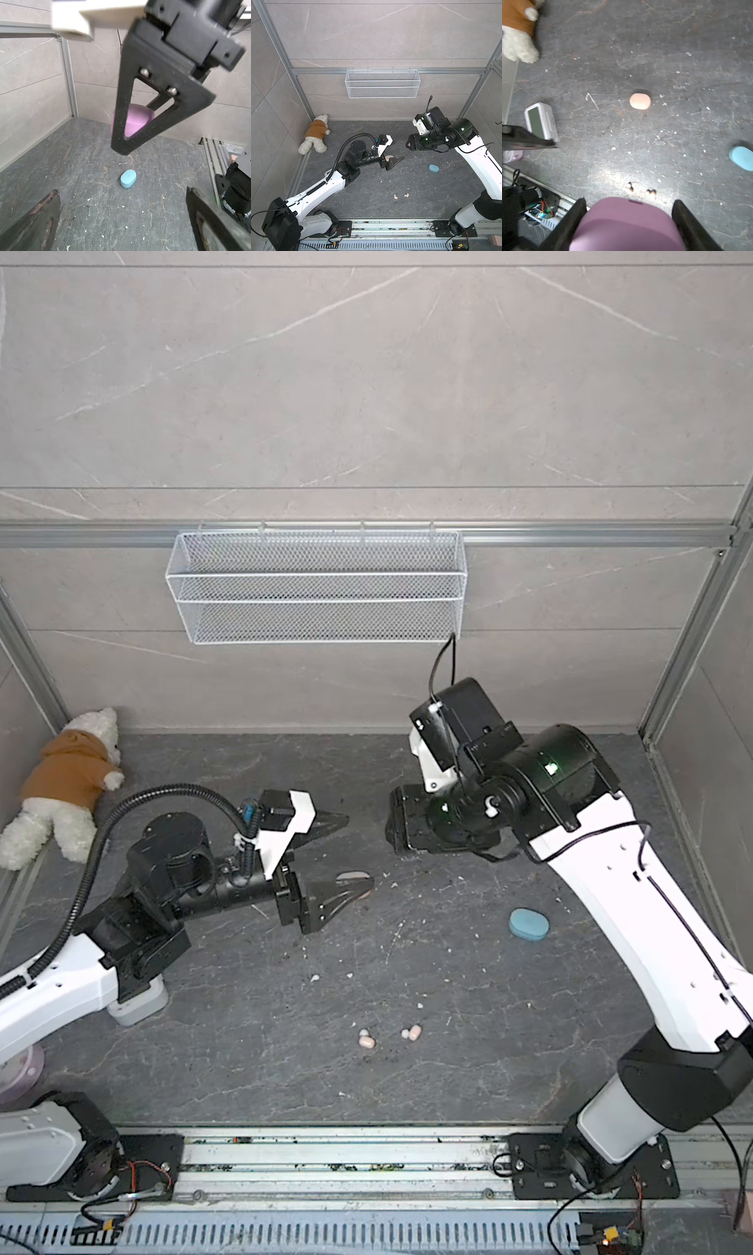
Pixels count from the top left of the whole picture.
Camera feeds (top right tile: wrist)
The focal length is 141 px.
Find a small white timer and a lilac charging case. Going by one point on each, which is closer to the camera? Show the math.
Small white timer: pixel (541, 121), depth ~ 46.6 cm
Lilac charging case: pixel (628, 226), depth ~ 7.0 cm
Depths: 7.0 < 46.6
Answer: lilac charging case
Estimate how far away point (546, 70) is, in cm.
52.9
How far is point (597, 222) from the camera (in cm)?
7.2
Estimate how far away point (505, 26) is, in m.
0.49
